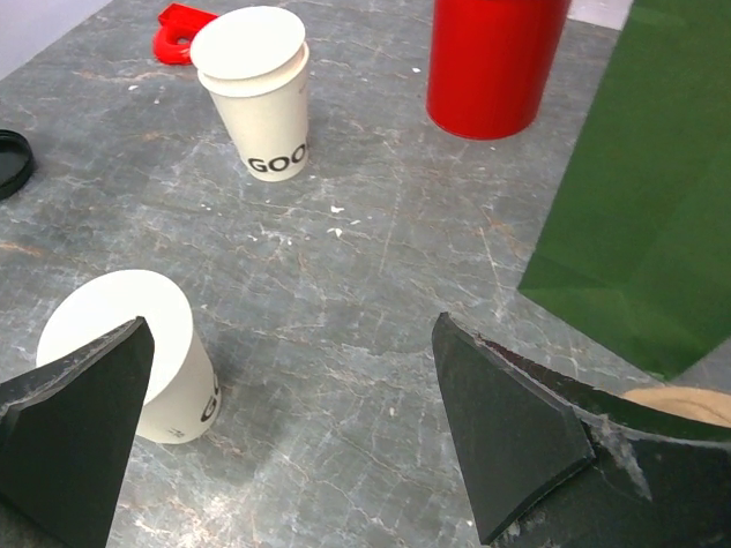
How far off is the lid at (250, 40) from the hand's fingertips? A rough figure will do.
302 millimeters
